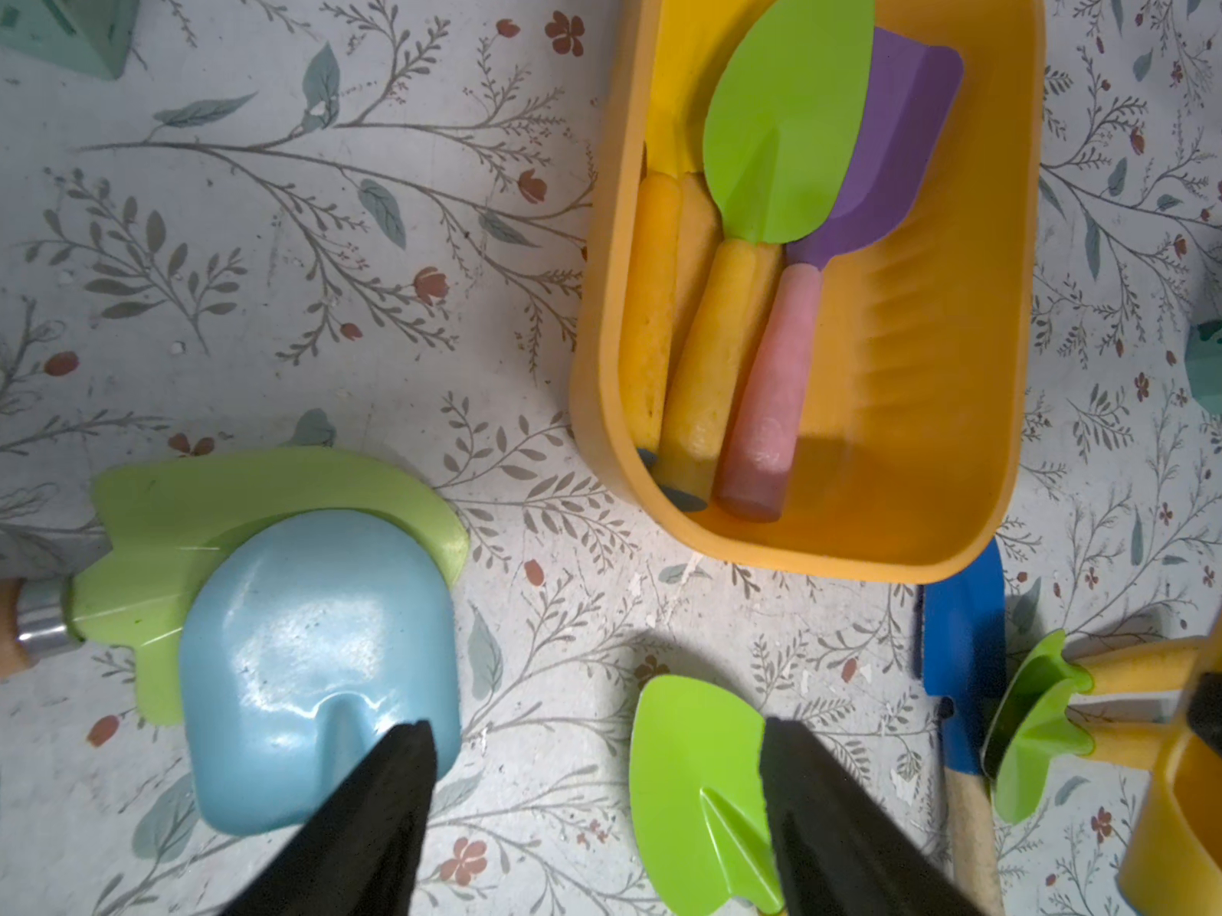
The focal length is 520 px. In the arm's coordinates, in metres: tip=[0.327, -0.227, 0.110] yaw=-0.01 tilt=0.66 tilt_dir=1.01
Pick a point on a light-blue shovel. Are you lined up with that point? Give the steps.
Light-blue shovel: at (318, 633)
Where the gripper would land if lowered vertically: (490, 630)
Offset right in the picture ≈ -0.054 m
Offset up in the picture ≈ 0.005 m
Picture right, in the arm's axes = (cos(yaw), sin(yaw)) = (cos(-0.01), sin(-0.01)) = (1.000, -0.010)
Picture up, in the arm's axes = (-sin(yaw), cos(yaw)) = (0.010, 1.000)
Move = offset right × picture right + offset up × picture up = -0.054 × (1.000, -0.010) + 0.005 × (0.010, 1.000) = (-0.054, 0.006) m
Target = tip + move = (0.327, -0.227) + (-0.054, 0.006) = (0.273, -0.221) m
Distance to move = √((-0.054)² + 0.006²) = 0.054 m
Lined up (within 0.02 m)? 0.054 ≥ 0.02, so no
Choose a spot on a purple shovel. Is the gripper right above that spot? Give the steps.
Purple shovel: at (882, 139)
Where the gripper would land if lowered vertically: (490, 630)
Offset right in the picture ≈ 0.163 m
Offset up in the picture ≈ 0.189 m
Picture right, in the arm's axes = (cos(yaw), sin(yaw)) = (cos(-0.01), sin(-0.01)) = (1.000, -0.010)
Picture up, in the arm's axes = (-sin(yaw), cos(yaw)) = (0.010, 1.000)
Move = offset right × picture right + offset up × picture up = 0.163 × (1.000, -0.010) + 0.189 × (0.010, 1.000) = (0.165, 0.187) m
Target = tip + move = (0.327, -0.227) + (0.165, 0.187) = (0.492, -0.040) m
Distance to move = √(0.165² + 0.187²) = 0.249 m
Lined up (within 0.02 m)? 0.249 ≥ 0.02, so no
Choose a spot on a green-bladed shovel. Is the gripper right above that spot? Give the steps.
Green-bladed shovel: at (780, 125)
Where the gripper would land if lowered vertically: (490, 630)
Offset right in the picture ≈ 0.109 m
Offset up in the picture ≈ 0.182 m
Picture right, in the arm's axes = (cos(yaw), sin(yaw)) = (cos(-0.01), sin(-0.01)) = (1.000, -0.010)
Picture up, in the arm's axes = (-sin(yaw), cos(yaw)) = (0.010, 1.000)
Move = offset right × picture right + offset up × picture up = 0.109 × (1.000, -0.010) + 0.182 × (0.010, 1.000) = (0.111, 0.181) m
Target = tip + move = (0.327, -0.227) + (0.111, 0.181) = (0.438, -0.046) m
Distance to move = √(0.111² + 0.181²) = 0.212 m
Lined up (within 0.02 m)? 0.212 ≥ 0.02, so no
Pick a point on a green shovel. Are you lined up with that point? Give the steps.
Green shovel: at (685, 751)
Where the gripper would land if lowered vertically: (490, 630)
Offset right in the picture ≈ 0.072 m
Offset up in the picture ≈ -0.048 m
Picture right, in the arm's axes = (cos(yaw), sin(yaw)) = (cos(-0.01), sin(-0.01)) = (1.000, -0.010)
Picture up, in the arm's axes = (-sin(yaw), cos(yaw)) = (0.010, 1.000)
Move = offset right × picture right + offset up × picture up = 0.072 × (1.000, -0.010) + (-0.048) × (0.010, 1.000) = (0.072, -0.049) m
Target = tip + move = (0.327, -0.227) + (0.072, -0.049) = (0.399, -0.276) m
Distance to move = √(0.072² + (-0.049)²) = 0.087 m
Lined up (within 0.02 m)? 0.087 ≥ 0.02, so no
